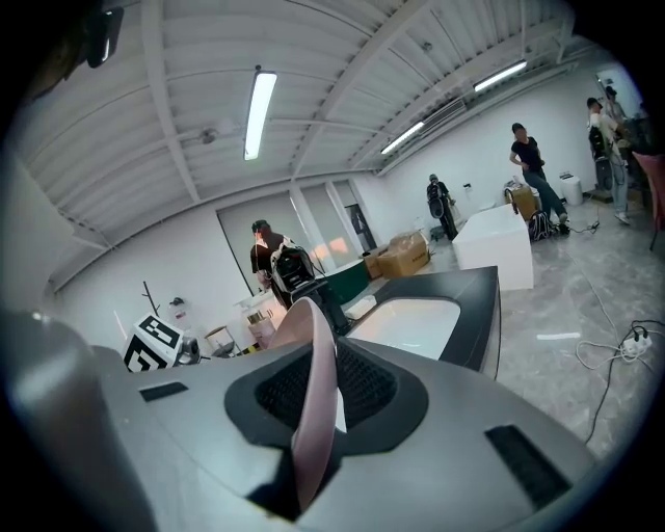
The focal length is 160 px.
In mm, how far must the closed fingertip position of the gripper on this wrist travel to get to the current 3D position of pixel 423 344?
344

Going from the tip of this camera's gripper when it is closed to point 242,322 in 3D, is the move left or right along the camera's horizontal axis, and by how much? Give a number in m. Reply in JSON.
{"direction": "left", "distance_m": 1.559}

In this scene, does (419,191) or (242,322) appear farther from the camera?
(419,191)

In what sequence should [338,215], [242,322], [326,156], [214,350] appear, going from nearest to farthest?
1. [214,350]
2. [242,322]
3. [326,156]
4. [338,215]

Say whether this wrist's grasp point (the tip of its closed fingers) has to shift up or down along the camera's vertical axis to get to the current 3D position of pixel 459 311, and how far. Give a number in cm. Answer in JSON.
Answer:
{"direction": "down", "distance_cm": 7.6}

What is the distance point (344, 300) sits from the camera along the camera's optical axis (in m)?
2.860

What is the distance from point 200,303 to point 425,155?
242.66 inches

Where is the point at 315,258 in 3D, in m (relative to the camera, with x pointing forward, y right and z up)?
(3.432, -0.371, 0.112)

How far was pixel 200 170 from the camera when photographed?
1.775 metres

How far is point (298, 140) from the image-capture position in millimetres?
2338

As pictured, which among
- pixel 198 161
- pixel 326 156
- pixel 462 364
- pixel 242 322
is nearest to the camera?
pixel 462 364

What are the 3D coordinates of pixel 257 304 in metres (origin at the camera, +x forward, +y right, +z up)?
(2.189, -1.125, -0.626)

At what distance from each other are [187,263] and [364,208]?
4324mm

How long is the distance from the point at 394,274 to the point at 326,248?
1.551 metres

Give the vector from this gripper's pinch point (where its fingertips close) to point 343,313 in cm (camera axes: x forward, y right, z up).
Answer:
(48.5, 5.0, -14.1)

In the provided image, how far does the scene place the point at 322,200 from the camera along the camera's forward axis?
379.7cm

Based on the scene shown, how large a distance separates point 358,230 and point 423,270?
2.277 m

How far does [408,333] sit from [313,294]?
1.028 ft

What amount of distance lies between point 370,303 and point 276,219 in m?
3.078

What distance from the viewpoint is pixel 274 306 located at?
90.24 inches

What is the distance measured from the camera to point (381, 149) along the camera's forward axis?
3.532m

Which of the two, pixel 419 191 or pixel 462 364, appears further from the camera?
pixel 419 191

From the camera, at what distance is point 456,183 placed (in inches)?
126.31

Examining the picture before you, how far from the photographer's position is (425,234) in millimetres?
4195

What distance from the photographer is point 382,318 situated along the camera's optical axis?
1.704 feet

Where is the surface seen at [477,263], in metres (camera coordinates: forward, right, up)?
(1.229, 1.433, -0.001)
